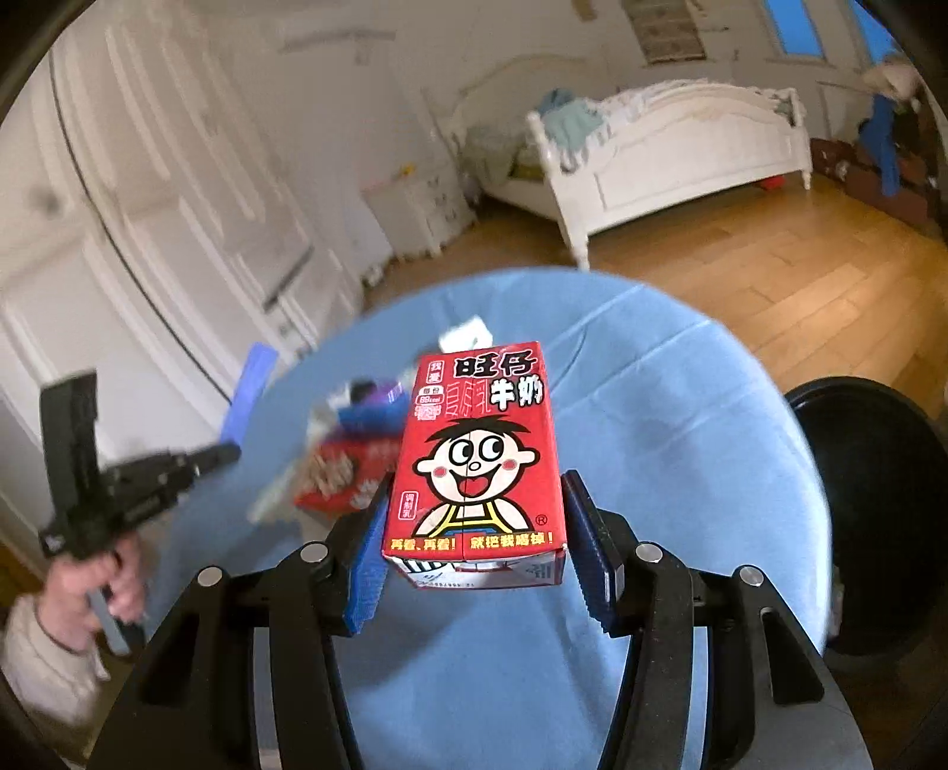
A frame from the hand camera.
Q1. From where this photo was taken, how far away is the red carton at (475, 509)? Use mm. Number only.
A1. 95

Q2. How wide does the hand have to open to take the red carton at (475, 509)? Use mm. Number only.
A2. 49

